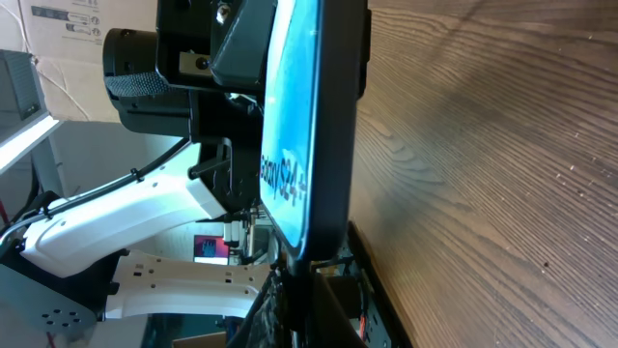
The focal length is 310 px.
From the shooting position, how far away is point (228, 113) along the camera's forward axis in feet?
0.80

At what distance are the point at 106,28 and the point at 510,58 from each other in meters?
0.78

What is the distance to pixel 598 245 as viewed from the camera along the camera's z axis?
0.649 ft

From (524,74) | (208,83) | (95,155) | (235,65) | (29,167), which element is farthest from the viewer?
(95,155)

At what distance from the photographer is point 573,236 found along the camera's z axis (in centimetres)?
21.2

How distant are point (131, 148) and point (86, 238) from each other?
350.3 centimetres

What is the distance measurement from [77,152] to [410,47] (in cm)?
381.8

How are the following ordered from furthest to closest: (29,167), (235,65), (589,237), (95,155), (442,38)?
(95,155) → (29,167) → (442,38) → (589,237) → (235,65)

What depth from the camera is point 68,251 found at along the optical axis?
297mm

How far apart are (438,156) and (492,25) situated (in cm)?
13.6

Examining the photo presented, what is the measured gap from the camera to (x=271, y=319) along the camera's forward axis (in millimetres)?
64

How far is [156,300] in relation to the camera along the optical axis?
367mm

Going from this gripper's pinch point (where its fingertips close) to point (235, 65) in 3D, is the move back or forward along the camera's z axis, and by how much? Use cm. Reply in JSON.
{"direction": "forward", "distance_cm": 3.3}

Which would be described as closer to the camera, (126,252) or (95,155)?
(126,252)

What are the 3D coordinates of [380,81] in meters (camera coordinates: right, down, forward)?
(0.116, -0.141, 0.485)

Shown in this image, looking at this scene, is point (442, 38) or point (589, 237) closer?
point (589, 237)

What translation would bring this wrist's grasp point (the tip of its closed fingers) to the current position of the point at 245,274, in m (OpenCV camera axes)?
(-0.080, 0.100, 0.321)

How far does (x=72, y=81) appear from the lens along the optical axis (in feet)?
2.36

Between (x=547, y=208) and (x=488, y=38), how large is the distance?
16.1 cm

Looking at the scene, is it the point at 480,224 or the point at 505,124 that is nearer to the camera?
the point at 505,124

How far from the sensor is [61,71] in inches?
27.78

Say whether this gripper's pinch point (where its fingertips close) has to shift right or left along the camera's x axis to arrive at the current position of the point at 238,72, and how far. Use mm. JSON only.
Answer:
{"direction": "left", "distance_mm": 28}

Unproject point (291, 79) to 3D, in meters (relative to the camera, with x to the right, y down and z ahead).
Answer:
(-0.003, -0.020, 0.069)

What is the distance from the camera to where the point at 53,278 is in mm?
307

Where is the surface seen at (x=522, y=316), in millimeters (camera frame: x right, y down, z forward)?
(172, 114, 246)

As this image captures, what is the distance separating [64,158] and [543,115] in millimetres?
4064

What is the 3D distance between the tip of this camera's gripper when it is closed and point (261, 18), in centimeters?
8.9
